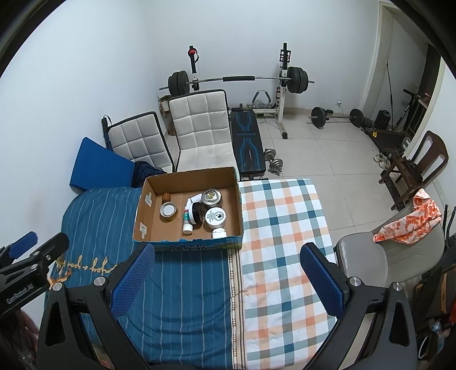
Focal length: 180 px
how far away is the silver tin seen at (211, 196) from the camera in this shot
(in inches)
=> about 22.9 in
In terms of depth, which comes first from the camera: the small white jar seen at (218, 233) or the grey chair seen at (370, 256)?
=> the small white jar
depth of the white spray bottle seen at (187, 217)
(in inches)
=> about 22.5 in
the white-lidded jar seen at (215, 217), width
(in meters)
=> about 0.068 m
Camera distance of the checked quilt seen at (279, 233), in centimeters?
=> about 54.8 cm
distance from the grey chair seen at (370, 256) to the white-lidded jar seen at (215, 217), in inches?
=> about 34.8 in
